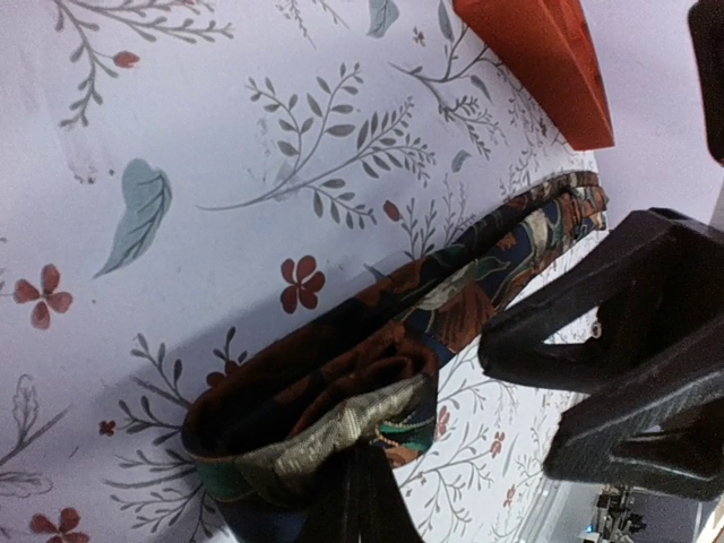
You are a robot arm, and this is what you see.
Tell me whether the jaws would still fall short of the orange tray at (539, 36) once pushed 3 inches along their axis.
yes
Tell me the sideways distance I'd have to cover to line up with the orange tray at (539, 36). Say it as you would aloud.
five inches to the right
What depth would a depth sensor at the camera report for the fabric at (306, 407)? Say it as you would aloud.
four inches
